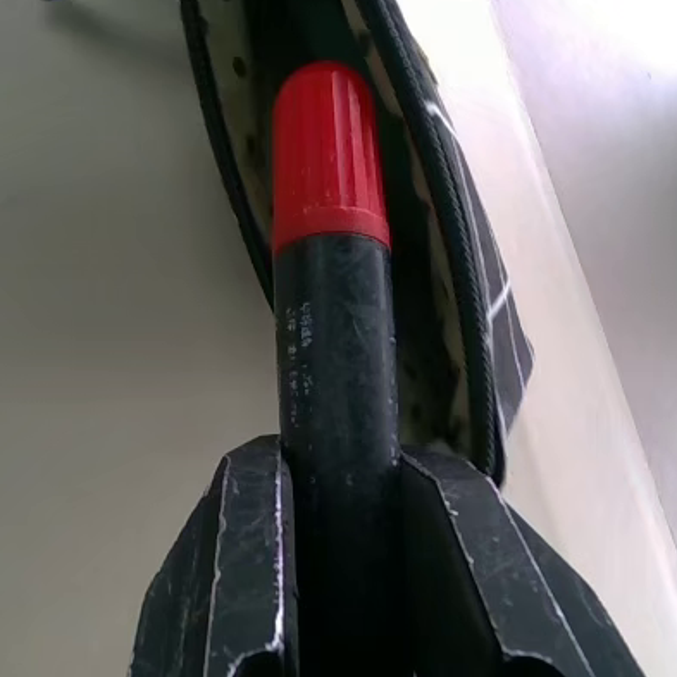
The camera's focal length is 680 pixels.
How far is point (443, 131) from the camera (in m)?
0.105
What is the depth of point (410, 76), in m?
0.103
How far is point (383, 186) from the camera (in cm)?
11.1
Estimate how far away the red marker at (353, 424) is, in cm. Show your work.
Physical span: about 1.5 cm
Opposite edges: (282, 428), (397, 422)
Span in the image = sqrt((397 - 282)^2 + (428 - 422)^2) = 115 px
Distance from the camera = focal length * physical span / span in the image = 680 * 1.5 / 115 = 8.9 cm
